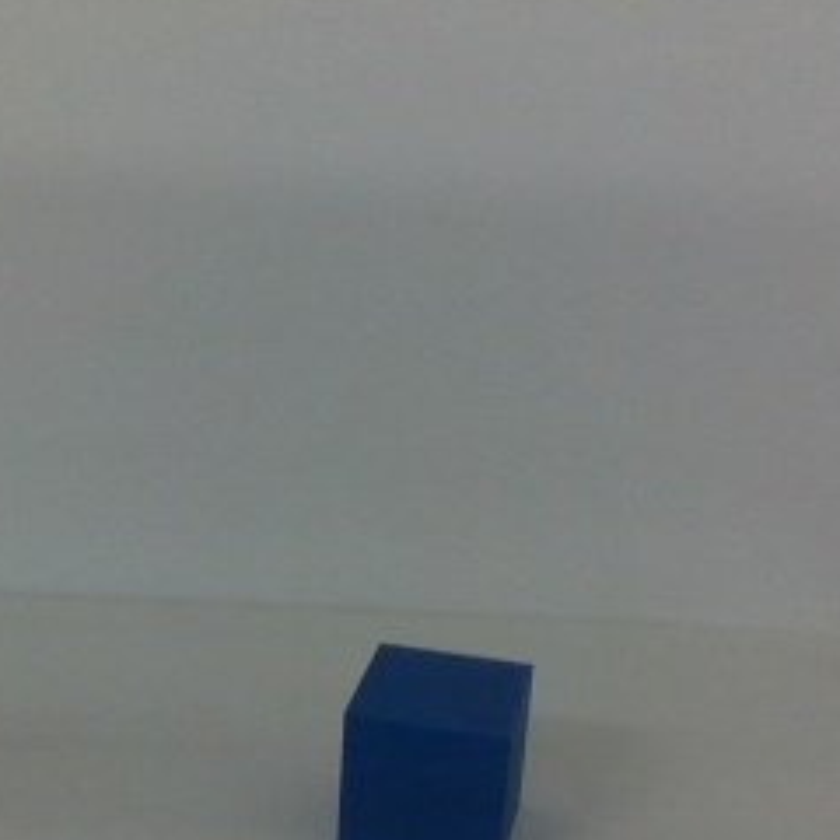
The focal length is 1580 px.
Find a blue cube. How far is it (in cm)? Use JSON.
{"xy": [439, 761], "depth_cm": 46.1}
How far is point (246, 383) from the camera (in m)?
0.627
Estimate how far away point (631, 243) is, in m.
0.598
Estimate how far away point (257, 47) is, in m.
0.577
